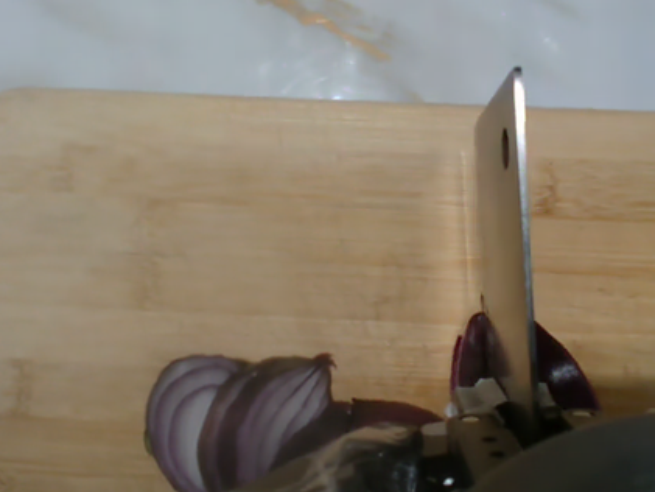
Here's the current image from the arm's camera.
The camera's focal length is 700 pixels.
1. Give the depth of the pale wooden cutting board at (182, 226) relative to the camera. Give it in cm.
The camera is 25.7 centimetres from the pale wooden cutting board at (182, 226).
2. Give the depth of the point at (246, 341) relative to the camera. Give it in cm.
The camera is 25.4 centimetres from the point at (246, 341).
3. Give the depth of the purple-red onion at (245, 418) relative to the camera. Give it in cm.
The camera is 22.0 centimetres from the purple-red onion at (245, 418).
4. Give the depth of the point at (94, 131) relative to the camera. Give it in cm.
The camera is 26.1 centimetres from the point at (94, 131).
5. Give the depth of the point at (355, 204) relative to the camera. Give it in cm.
The camera is 25.1 centimetres from the point at (355, 204).
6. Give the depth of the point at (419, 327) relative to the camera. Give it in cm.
The camera is 24.8 centimetres from the point at (419, 327).
